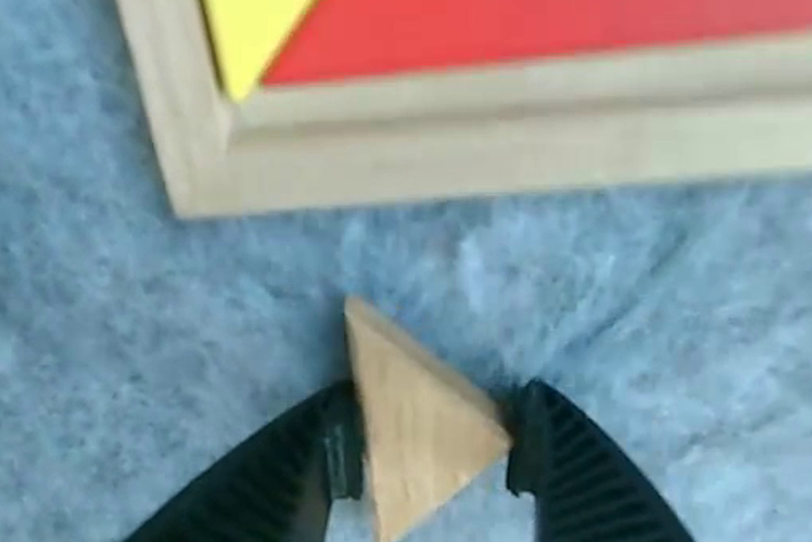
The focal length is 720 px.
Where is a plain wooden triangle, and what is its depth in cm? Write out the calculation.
Location: (436, 432)
Edges: (366, 422), (494, 405)
Apparent size = sqrt((494 - 366)**2 + (422 - 405)**2) = 129 px
Real size ~ 2.0 cm
Depth = focal length * real size / apparent size = 720 * 2.0 / 129 = 11.2 cm
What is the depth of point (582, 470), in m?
0.098
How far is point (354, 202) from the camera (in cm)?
9.2
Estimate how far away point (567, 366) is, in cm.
11.2
